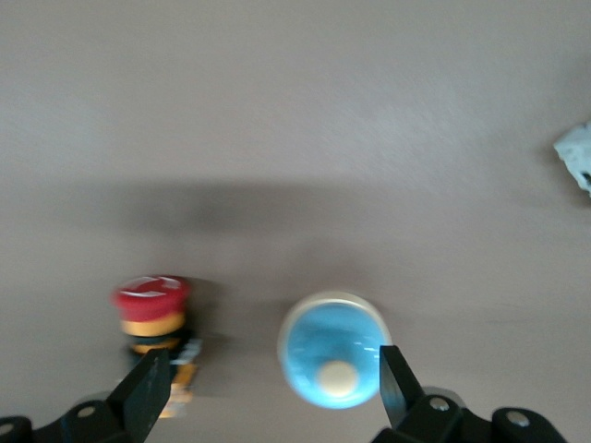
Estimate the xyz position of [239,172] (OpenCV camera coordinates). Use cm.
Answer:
(-3.3, -2.9, 20.6)

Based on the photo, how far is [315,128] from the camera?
0.653 ft

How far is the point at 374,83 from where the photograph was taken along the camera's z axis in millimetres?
193

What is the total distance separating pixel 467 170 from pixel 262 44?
0.435 ft

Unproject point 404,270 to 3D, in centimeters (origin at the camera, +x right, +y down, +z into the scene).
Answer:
(6.3, 2.8, 20.9)

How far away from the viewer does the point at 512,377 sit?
21.4cm

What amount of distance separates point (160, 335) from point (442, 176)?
7.09 inches

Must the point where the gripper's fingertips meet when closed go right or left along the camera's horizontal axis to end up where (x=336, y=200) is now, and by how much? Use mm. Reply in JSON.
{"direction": "right", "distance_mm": 33}

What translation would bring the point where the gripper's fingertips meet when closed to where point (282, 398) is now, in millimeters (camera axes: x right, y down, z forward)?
(1, 52, 62)

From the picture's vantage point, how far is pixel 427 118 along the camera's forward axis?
19.4 centimetres

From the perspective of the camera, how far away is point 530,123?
19.2 cm

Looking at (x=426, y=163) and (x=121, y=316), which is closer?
(x=426, y=163)

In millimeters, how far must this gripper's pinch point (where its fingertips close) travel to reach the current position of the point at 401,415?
66

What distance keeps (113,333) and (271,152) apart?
15.2 cm

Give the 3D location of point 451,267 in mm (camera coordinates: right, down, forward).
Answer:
(89, 26, 206)

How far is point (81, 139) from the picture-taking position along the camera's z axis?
0.21 metres

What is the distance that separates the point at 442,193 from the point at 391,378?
0.11 metres

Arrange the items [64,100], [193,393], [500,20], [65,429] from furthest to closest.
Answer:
[193,393]
[64,100]
[500,20]
[65,429]

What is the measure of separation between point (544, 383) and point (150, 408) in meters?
0.22

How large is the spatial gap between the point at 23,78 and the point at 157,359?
185 millimetres

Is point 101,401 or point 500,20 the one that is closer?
point 101,401

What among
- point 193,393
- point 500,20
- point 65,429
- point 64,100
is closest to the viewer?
point 65,429

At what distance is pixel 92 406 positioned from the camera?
10.5cm

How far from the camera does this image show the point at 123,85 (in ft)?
0.67

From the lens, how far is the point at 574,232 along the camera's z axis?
19.9cm

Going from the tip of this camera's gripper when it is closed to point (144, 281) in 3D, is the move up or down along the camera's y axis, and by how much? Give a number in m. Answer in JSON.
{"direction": "up", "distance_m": 0.026}

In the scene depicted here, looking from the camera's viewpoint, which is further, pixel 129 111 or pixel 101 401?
pixel 129 111
